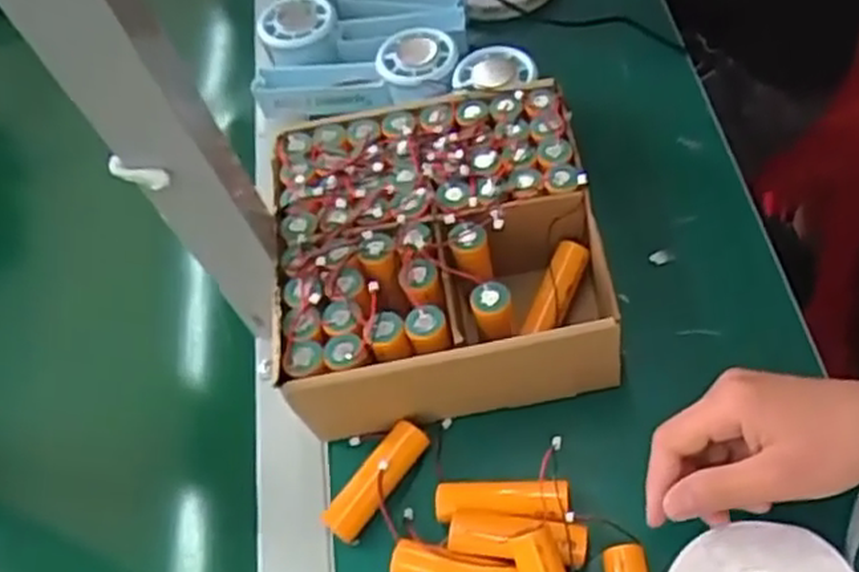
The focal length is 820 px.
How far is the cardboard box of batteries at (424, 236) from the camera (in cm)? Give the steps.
Edges: (267, 366), (619, 300)
Real size ≈ 21.9 cm
Size in the image = √((619 - 267)² + (366 - 300)²) = 358 px
Distance = focal length × real size / size in the image = 820 × 21.9 / 358 = 50.2 cm
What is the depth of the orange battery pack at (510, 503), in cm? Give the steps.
Edges: (434, 502), (571, 499)
Real size ≈ 7.4 cm
Size in the image = √((571 - 434)² + (502 - 499)²) = 137 px
Distance = focal length × real size / size in the image = 820 × 7.4 / 137 = 44.3 cm
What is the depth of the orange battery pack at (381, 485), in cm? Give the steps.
Edges: (419, 426), (334, 536)
Real size ≈ 7.7 cm
Size in the image = √((419 - 334)² + (536 - 426)²) = 139 px
Distance = focal length × real size / size in the image = 820 × 7.7 / 139 = 45.4 cm
